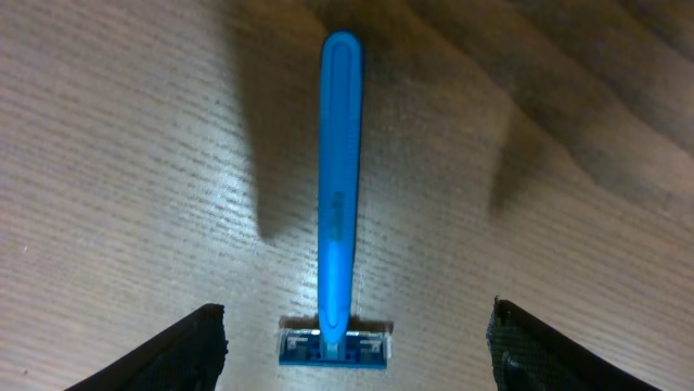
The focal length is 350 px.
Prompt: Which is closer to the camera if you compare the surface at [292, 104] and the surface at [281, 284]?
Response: surface at [292, 104]

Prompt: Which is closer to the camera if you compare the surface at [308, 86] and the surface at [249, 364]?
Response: surface at [308, 86]

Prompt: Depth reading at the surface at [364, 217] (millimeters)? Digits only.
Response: 113

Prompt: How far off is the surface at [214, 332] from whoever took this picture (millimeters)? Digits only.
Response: 96

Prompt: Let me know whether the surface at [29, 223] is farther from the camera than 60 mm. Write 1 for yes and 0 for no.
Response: 1

